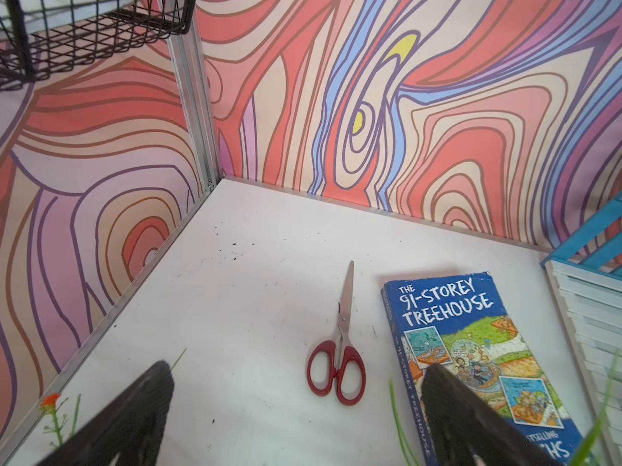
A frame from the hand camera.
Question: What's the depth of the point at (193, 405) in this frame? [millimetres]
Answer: 258mm

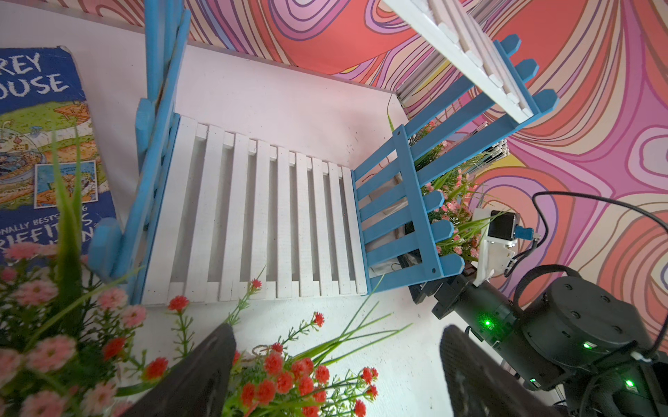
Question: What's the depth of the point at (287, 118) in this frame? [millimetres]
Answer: 428mm

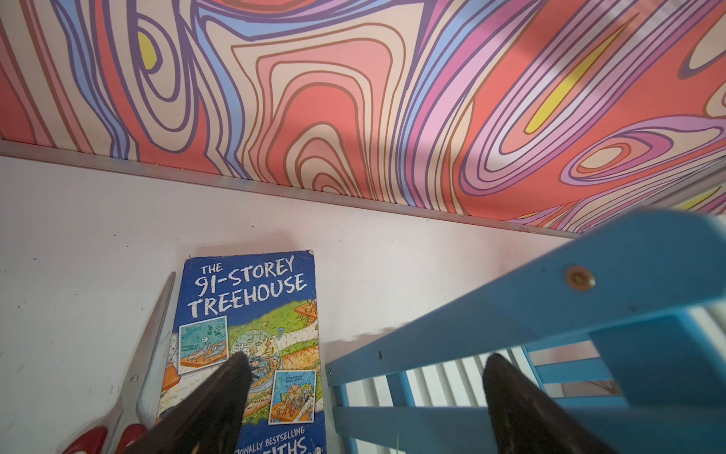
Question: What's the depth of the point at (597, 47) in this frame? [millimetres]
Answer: 303mm

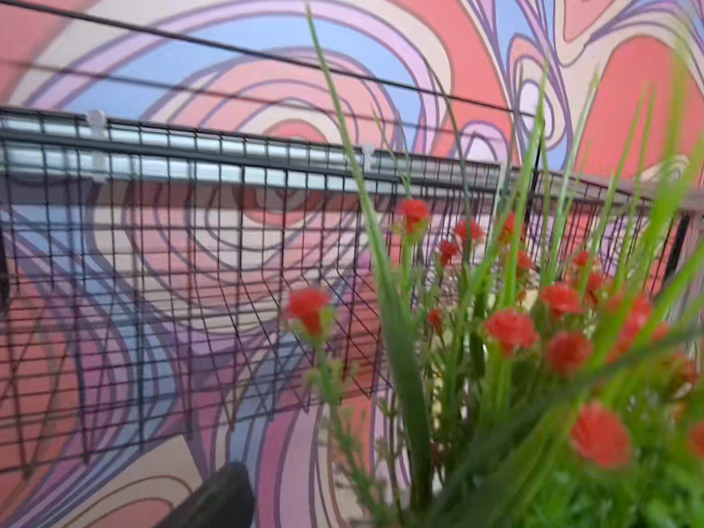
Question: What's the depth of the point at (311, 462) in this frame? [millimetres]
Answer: 413mm

